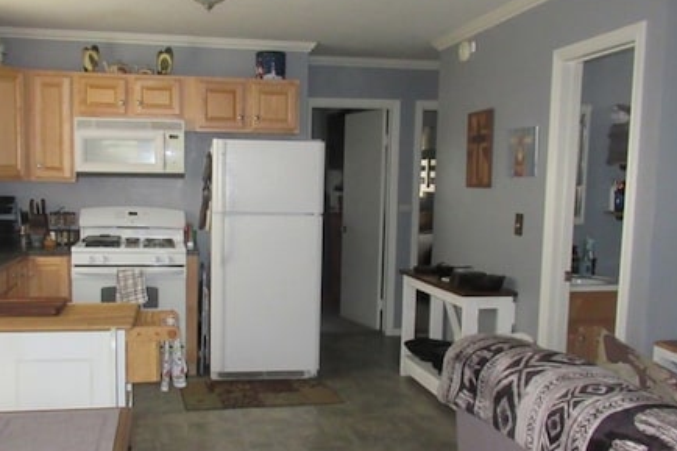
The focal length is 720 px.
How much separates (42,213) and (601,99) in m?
3.88

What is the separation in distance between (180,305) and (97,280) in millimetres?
556

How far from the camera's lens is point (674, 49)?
9.86 ft

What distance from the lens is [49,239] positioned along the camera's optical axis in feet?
16.2

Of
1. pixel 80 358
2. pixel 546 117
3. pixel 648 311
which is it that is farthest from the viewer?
pixel 546 117

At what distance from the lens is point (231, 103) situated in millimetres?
5052

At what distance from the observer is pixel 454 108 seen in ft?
16.4

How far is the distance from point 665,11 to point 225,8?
2389mm

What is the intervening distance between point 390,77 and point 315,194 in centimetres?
189

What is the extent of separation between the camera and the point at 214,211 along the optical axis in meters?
4.54

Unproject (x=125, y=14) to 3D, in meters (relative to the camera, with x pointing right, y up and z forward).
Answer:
(-1.33, 1.31, 4.51)

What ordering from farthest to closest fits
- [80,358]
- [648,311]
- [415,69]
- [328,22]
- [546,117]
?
[415,69], [328,22], [546,117], [648,311], [80,358]

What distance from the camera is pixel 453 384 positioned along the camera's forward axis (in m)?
2.09

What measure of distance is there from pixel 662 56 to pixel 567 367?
1.77 m

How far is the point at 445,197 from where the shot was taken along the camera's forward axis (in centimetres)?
510

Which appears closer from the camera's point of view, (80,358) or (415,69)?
(80,358)

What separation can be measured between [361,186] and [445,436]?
312 centimetres

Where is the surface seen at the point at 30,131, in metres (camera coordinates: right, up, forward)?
(-2.08, 0.63, 4.80)

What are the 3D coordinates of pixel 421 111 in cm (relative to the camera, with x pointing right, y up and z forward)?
(70, 95, 622)

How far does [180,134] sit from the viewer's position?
4947mm

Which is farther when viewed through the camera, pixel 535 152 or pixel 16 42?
pixel 16 42

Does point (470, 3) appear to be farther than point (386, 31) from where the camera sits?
No

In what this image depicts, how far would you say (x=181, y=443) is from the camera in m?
3.52
